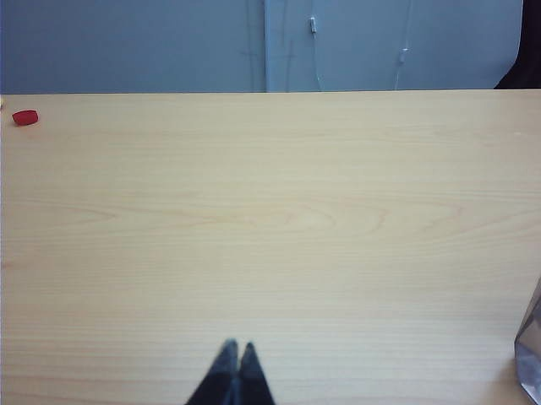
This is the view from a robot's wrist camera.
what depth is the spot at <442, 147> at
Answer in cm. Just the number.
48.9

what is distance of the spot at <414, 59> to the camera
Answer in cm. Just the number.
173.4

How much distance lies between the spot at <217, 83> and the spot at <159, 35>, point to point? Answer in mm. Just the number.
313

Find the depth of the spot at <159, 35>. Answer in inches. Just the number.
65.8

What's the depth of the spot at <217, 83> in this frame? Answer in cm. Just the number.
180.0

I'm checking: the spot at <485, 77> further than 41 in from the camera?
yep

